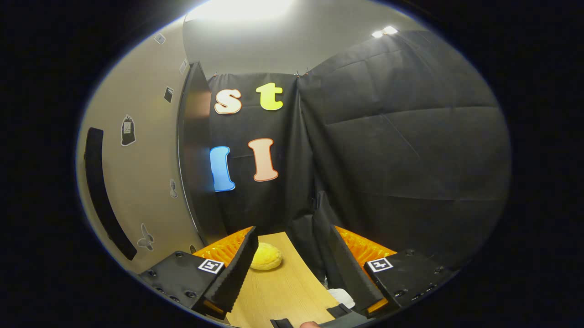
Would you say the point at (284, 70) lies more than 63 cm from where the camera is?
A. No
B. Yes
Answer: B. Yes
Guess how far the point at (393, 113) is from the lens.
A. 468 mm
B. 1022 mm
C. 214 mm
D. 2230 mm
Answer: A. 468 mm
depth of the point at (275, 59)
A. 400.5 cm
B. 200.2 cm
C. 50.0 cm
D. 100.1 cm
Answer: D. 100.1 cm
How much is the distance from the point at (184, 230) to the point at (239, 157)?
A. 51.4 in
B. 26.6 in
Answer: B. 26.6 in
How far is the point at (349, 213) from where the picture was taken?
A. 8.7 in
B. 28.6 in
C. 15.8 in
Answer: B. 28.6 in
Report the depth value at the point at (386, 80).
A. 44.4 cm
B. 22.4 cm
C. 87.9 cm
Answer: A. 44.4 cm
